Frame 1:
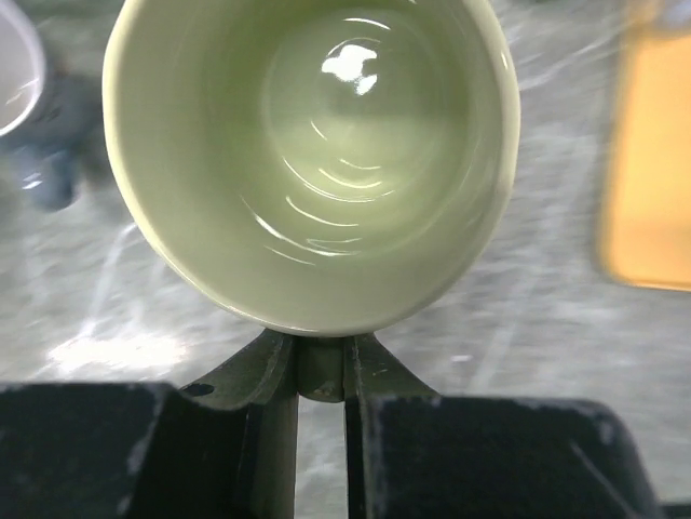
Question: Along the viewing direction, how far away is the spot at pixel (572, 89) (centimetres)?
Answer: Around 33.2 cm.

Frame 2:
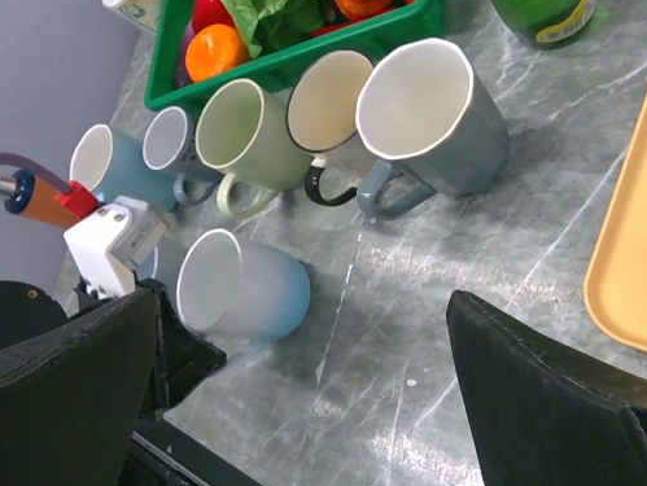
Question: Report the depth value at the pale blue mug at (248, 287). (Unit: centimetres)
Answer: Around 41.4 cm.

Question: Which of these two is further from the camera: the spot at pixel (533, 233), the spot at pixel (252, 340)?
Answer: The spot at pixel (252, 340).

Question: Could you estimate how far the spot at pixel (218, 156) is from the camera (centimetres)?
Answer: Around 49.7 cm.

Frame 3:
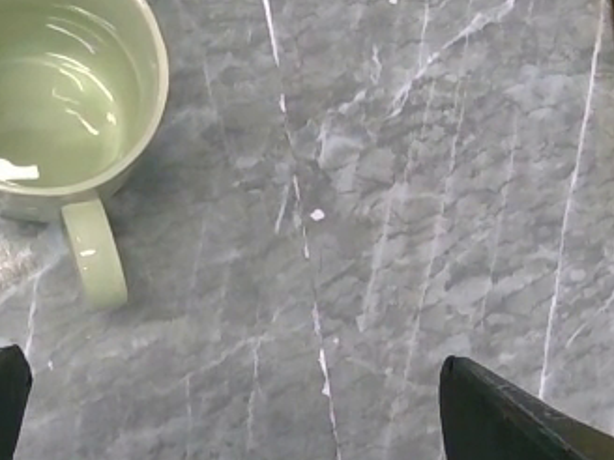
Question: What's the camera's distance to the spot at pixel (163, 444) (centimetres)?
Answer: Around 32.0 cm.

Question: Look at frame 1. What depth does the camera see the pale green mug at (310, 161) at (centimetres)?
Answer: Around 13.6 cm.

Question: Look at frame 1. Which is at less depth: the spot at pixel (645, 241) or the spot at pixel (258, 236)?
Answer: The spot at pixel (258, 236).

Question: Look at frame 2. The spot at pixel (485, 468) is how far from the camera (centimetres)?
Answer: Around 11.8 cm.

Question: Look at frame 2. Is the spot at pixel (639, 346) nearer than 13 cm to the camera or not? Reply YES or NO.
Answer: NO.

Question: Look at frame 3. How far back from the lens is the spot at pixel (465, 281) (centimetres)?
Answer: Around 38.1 cm.

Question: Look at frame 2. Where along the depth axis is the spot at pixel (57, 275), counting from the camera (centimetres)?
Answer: Around 77.5 cm.

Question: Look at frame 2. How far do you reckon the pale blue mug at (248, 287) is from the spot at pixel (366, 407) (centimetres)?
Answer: Around 13.7 cm.

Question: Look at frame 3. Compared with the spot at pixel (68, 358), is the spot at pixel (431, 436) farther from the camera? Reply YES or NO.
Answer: YES.

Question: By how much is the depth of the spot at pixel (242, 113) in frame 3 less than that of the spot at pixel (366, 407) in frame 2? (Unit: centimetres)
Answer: 6.1 cm.

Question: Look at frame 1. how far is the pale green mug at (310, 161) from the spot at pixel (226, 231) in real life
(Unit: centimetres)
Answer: Around 4.0 cm.

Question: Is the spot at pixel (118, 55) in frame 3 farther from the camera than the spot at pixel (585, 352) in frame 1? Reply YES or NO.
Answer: NO.

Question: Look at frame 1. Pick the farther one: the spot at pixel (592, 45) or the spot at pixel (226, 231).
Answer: The spot at pixel (592, 45).

